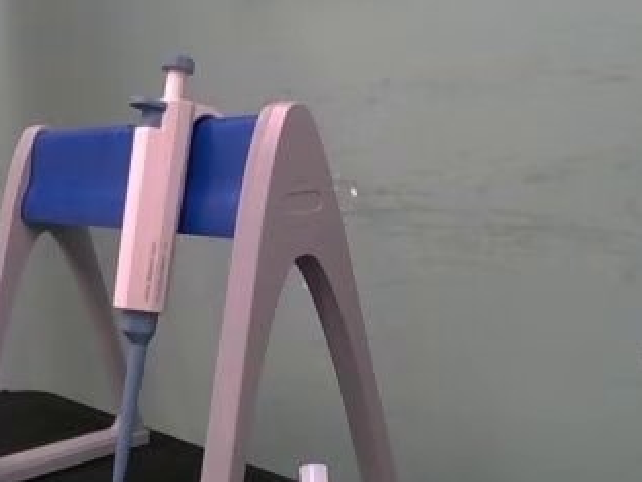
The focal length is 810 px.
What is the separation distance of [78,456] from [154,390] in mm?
567

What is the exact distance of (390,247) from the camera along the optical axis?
2.822 feet

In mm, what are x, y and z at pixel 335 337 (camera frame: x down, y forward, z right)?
(56, 465, 8)

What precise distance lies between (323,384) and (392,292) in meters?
0.161

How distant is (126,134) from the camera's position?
52.8 cm

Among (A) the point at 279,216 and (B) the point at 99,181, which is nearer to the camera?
(A) the point at 279,216

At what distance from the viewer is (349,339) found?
18.08 inches

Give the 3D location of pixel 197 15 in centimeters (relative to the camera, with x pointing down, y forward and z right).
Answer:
(-28.8, 102.9, -15.8)

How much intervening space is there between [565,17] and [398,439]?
46.6 centimetres

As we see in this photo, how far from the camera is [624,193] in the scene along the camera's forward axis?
68.4cm

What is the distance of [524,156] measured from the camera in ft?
2.440

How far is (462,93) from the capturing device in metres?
0.779

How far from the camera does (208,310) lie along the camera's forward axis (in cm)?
109.3

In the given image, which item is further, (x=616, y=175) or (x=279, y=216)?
(x=616, y=175)

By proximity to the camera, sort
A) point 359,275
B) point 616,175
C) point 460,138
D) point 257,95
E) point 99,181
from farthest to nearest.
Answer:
point 257,95
point 359,275
point 460,138
point 616,175
point 99,181

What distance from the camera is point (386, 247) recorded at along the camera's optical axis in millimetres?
865

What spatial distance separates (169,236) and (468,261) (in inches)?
16.41

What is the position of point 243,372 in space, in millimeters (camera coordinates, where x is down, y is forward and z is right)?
(66, 404, -39)

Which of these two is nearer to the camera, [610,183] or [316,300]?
[316,300]

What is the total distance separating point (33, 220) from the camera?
1.952ft

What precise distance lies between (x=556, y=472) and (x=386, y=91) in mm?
409

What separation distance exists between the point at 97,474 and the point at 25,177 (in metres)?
0.238

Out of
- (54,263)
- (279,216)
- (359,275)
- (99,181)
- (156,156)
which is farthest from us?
(54,263)
